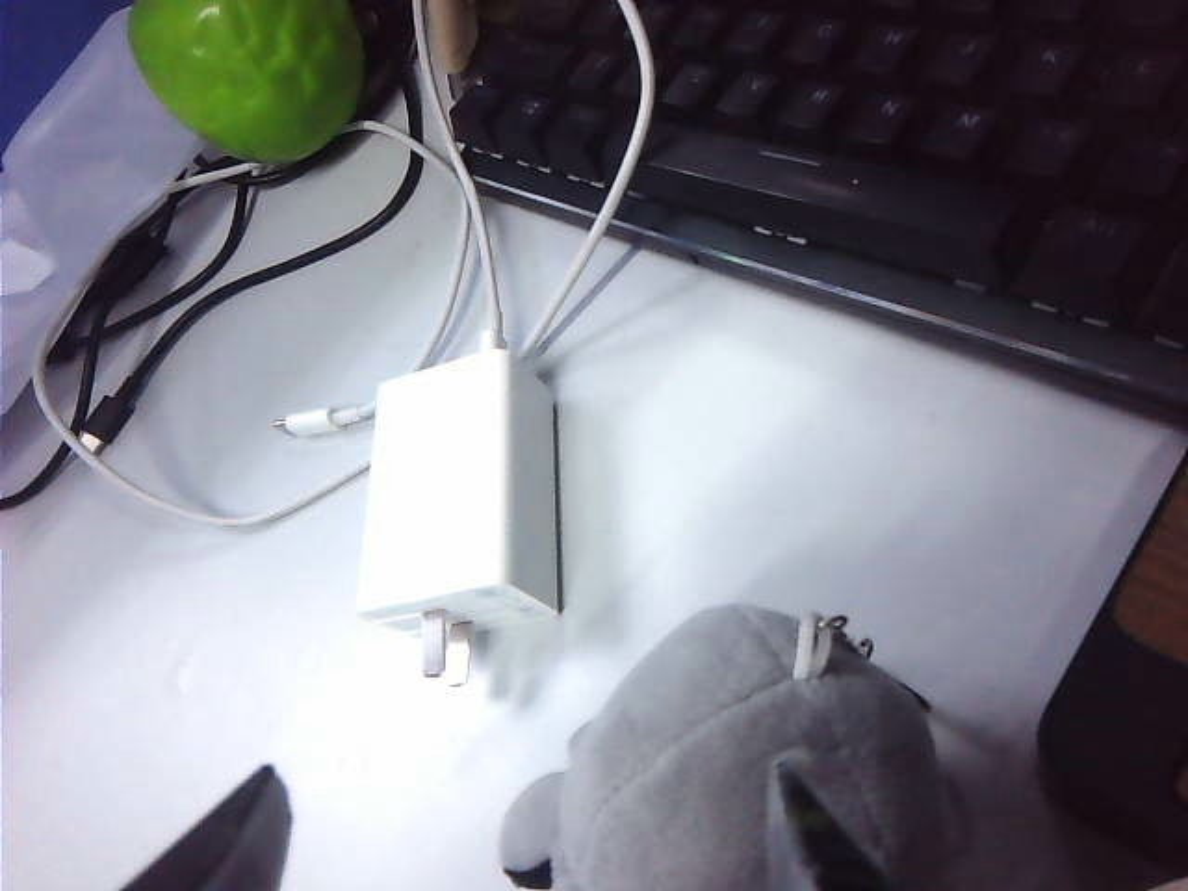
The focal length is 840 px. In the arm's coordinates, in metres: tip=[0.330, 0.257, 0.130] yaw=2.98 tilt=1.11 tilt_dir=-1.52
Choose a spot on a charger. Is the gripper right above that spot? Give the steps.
Charger: at (459, 528)
Going straight down, the gripper lands at: (628, 805)
Offset right in the picture ≈ -0.061 m
Offset up in the picture ≈ 0.069 m
Picture right, in the arm's axes = (cos(yaw), sin(yaw)) = (cos(2.98), sin(2.98)) = (-0.987, 0.161)
Picture up, in the arm's axes = (-sin(yaw), cos(yaw)) = (-0.161, -0.987)
Move = offset right × picture right + offset up × picture up = -0.061 × (-0.987, 0.161) + 0.069 × (-0.161, -0.987) = (0.049, -0.078) m
Goal = tip + move = (0.330, 0.257) + (0.049, -0.078) = (0.379, 0.179) m
Length of the move = √(0.049² + (-0.078)²) = 0.092 m
Lined up (within 0.02 m)? 0.092 ≥ 0.02, so no
